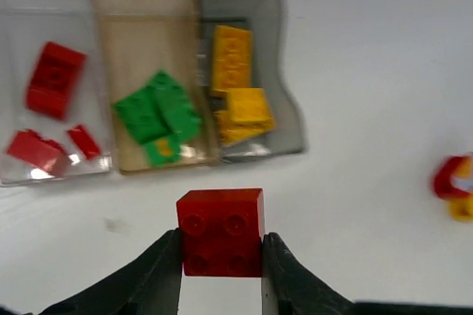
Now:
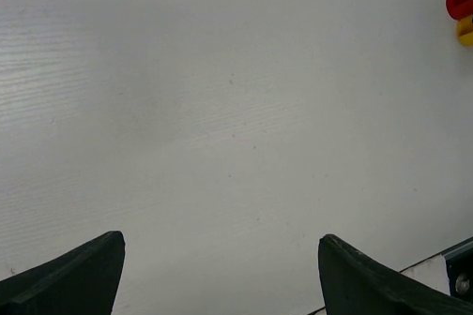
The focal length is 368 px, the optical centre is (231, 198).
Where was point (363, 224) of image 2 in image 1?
out of view
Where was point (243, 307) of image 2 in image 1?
out of view
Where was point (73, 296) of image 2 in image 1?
on the gripper
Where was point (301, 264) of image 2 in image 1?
out of view
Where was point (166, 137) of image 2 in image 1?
out of view
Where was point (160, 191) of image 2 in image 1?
out of view
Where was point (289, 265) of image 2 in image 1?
out of view
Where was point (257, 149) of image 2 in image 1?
out of view
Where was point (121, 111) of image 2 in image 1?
out of view
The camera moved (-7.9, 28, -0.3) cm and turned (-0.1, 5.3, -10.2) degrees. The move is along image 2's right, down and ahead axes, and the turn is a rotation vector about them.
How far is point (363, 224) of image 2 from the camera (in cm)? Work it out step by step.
In image 1: out of view, so can't triangulate
Estimated depth ≈ 43.2 cm
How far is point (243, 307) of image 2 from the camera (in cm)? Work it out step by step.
In image 1: out of view, so can't triangulate
Estimated depth ≈ 37.4 cm
